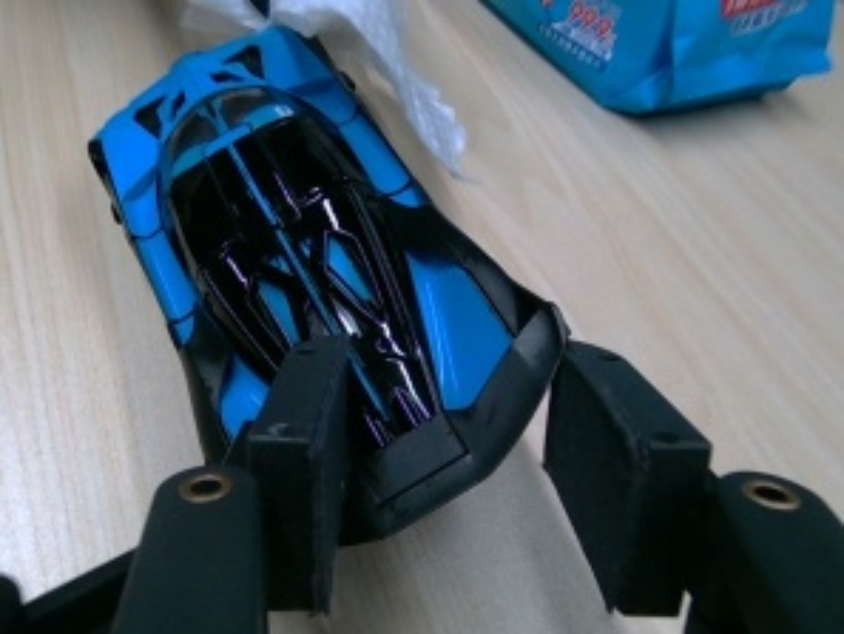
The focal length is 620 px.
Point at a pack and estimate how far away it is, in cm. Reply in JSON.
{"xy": [669, 44], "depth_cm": 23.5}
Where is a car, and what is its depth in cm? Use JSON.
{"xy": [271, 200], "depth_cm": 11.2}
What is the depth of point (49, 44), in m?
0.21
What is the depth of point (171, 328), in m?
0.11
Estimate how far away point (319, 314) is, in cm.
10.2
